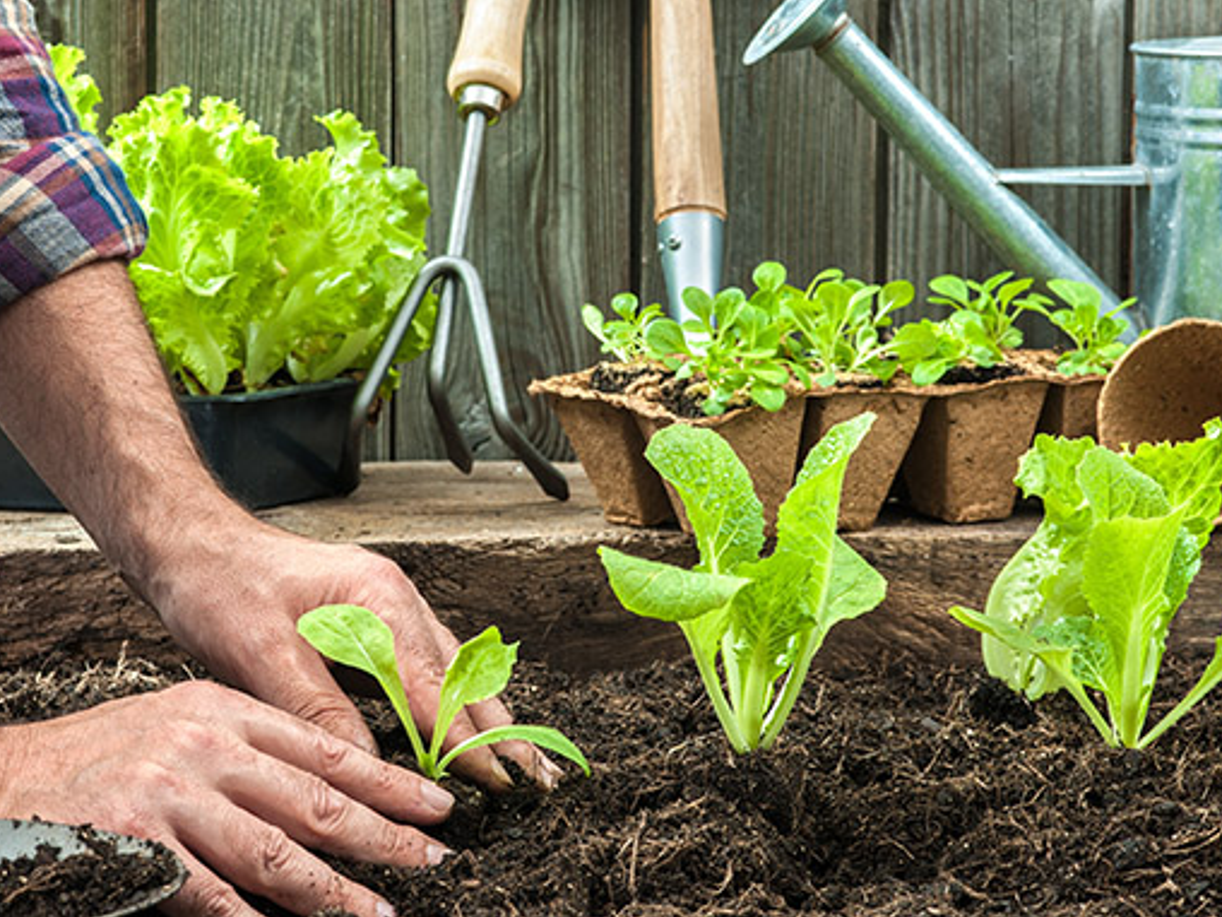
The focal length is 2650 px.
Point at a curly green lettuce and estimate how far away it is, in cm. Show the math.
Position in the image: (268, 244)
Opposite edges: (107, 135), (422, 350)
Size in pixels = √((422 - 107)² + (350 - 135)²) = 381 px
Actual size ≈ 18.3 cm
Depth = focal length × actual size / size in pixels = 2650 × 18.3 / 381 = 127.3 cm
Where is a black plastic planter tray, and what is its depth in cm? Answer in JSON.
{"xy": [222, 427], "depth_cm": 123.6}
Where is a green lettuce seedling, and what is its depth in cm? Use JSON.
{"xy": [1129, 576], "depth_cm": 89.8}
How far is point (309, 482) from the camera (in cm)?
127.6
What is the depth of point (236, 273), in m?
1.25
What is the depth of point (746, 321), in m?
1.16
